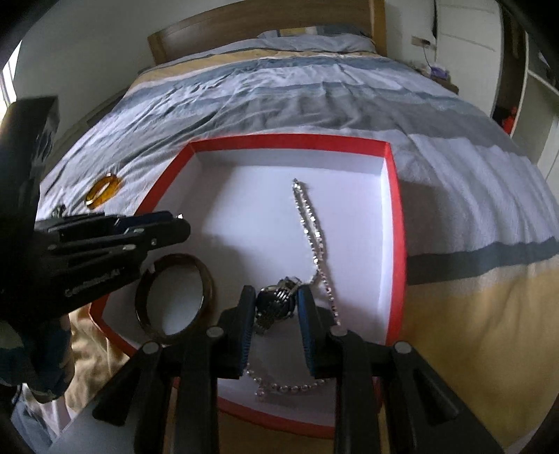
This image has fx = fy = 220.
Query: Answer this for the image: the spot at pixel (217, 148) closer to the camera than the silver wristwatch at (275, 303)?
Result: No
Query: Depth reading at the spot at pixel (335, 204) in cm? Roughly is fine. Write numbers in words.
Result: Seventeen centimetres
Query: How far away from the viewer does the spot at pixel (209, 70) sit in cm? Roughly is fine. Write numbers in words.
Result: Eighty-one centimetres
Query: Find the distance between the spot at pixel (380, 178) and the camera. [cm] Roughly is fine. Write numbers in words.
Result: Eighteen centimetres
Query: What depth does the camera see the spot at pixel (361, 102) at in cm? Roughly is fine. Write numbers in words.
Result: Thirty centimetres
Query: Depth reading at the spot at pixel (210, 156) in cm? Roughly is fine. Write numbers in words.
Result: Twenty-two centimetres
